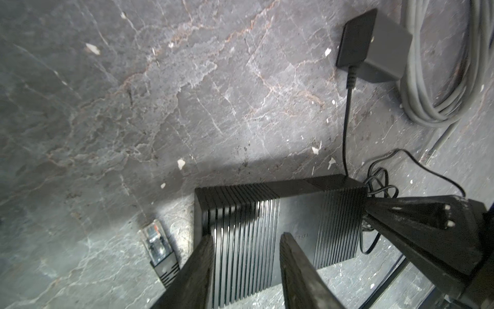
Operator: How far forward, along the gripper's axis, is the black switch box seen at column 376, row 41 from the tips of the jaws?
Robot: 80 mm.
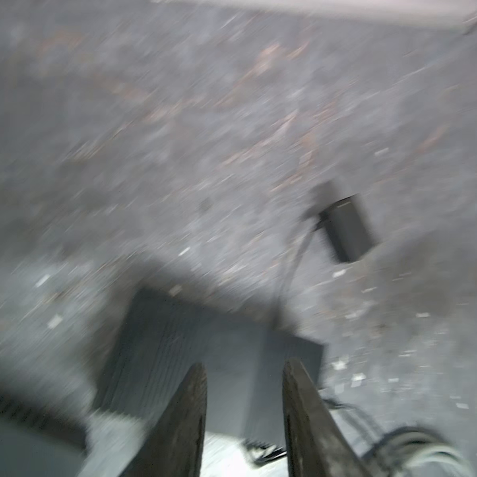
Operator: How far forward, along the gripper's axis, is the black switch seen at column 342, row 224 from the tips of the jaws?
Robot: 149 mm.
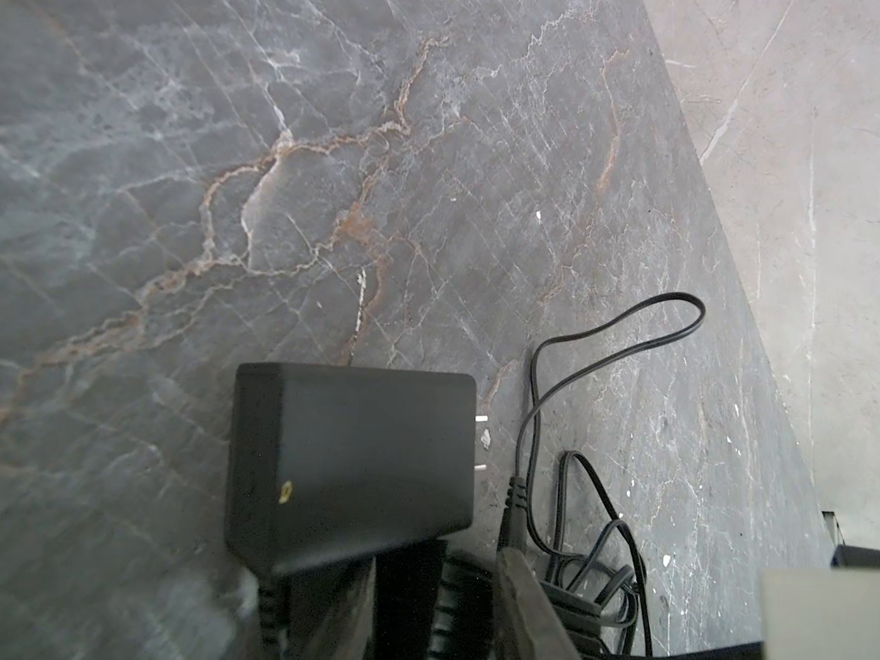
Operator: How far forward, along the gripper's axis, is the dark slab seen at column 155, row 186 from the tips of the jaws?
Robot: 35 mm.
